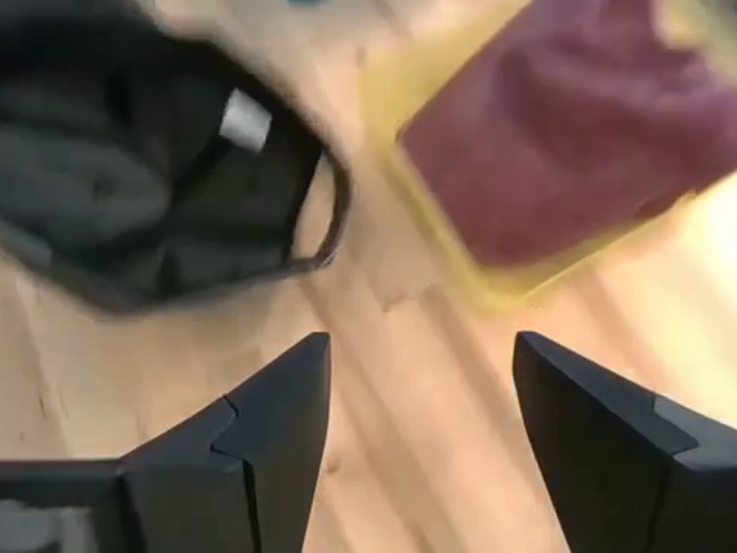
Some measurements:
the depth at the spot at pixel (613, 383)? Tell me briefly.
About 77 mm from the camera.
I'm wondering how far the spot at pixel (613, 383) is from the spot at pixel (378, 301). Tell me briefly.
Close to 275 mm.
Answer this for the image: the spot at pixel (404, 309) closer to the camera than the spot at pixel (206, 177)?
no
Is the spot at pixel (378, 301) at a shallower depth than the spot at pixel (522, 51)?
no
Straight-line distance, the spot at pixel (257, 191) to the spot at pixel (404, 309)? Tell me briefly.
~127 mm
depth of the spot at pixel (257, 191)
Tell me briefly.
309 mm from the camera.
